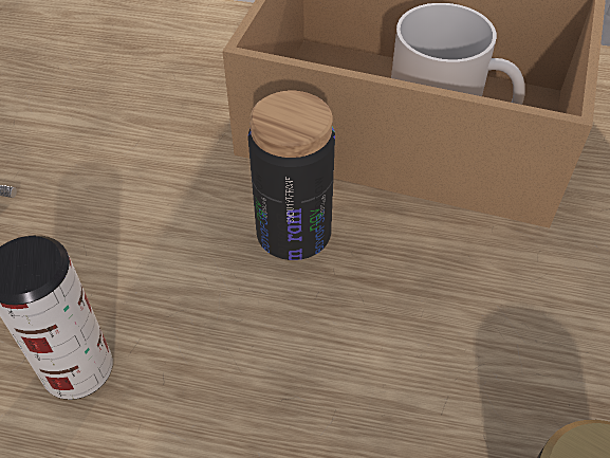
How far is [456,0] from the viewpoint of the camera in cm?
70.3

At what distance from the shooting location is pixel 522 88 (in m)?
0.621

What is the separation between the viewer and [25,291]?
0.421m

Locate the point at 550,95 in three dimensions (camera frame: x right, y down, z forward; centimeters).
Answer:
(25.5, -13.8, 73.6)

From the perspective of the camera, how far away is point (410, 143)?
0.602 m

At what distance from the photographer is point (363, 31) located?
764 millimetres

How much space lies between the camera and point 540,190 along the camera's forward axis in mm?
596

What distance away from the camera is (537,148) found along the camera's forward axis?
56.4 cm

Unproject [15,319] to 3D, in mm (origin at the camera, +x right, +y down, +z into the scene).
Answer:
(-178, 56, 434)

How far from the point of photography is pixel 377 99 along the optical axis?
0.579 m

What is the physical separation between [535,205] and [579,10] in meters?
0.205

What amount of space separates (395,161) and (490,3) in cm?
20.2

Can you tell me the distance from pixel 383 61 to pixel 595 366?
0.396 metres

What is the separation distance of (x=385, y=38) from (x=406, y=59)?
164mm

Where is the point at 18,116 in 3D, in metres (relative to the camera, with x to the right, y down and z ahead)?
(-0.290, -0.113, 0.721)

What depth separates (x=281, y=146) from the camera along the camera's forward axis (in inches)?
19.65
